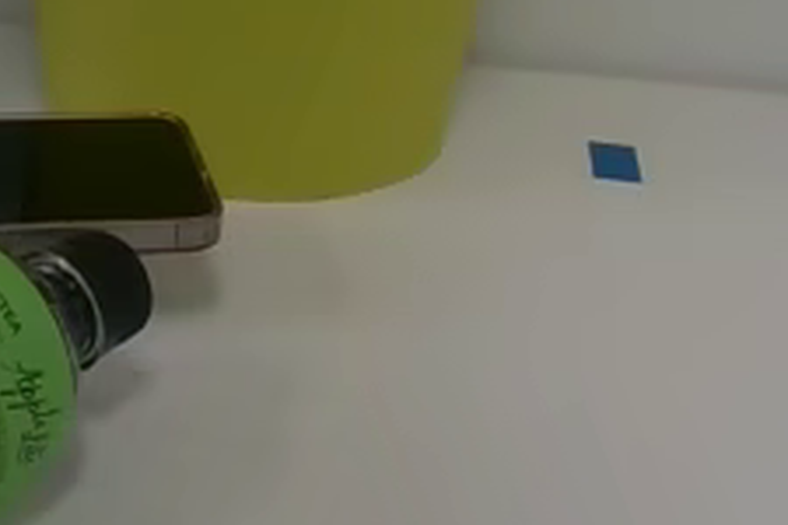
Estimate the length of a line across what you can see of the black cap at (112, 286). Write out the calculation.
Real size ≈ 2.8 cm
Endpoints: (88, 233), (134, 335)
Size in pixels = √((134 − 88)² + (335 − 233)²) = 112 px
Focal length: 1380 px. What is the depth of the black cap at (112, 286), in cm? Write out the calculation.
Distance = focal length × real size ÷ size in pixels = 1380 × 2.8 ÷ 112 = 34.5 cm
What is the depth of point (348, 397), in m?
0.382
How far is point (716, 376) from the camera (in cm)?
40.6
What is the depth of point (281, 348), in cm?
40.2
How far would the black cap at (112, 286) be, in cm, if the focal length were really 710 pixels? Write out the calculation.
Distance = focal length × real size ÷ size in pixels = 710 × 2.8 ÷ 112 = 17.7 cm
